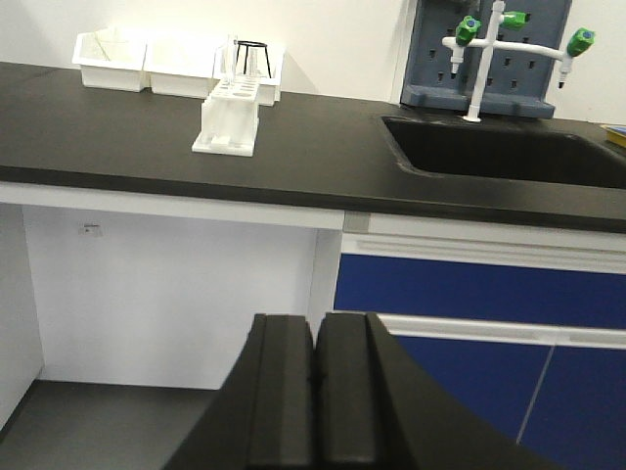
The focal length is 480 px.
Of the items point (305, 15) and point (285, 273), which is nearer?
point (285, 273)

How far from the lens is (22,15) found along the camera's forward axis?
1.271m

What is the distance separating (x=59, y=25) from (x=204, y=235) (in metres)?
0.712

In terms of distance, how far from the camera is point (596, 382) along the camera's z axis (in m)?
0.874

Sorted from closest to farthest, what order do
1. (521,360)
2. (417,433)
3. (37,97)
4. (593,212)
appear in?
(417,433)
(593,212)
(521,360)
(37,97)

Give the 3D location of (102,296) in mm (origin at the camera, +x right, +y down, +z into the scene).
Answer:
(-501, 182, 1165)

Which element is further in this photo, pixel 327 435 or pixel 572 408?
pixel 572 408

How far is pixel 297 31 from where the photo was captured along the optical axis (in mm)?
1301

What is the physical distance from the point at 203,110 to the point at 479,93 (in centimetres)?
74.9

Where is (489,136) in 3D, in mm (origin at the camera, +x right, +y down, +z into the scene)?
(439, -207, 1205)

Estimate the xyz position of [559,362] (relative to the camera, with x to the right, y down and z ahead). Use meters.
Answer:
(0.431, 0.249, 0.852)

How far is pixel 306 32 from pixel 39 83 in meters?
0.663

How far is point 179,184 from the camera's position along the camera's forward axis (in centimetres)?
67.8

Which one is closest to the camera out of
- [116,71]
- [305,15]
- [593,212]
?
[593,212]

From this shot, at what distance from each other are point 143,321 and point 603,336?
981 millimetres

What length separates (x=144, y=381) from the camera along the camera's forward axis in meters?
1.270

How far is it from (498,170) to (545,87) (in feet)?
1.023

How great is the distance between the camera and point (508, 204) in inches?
28.73

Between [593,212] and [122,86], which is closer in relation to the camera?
[593,212]

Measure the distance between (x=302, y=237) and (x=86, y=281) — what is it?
1.704ft

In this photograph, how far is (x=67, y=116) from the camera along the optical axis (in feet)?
2.983

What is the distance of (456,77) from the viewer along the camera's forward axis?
1.335 m

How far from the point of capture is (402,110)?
4.193ft
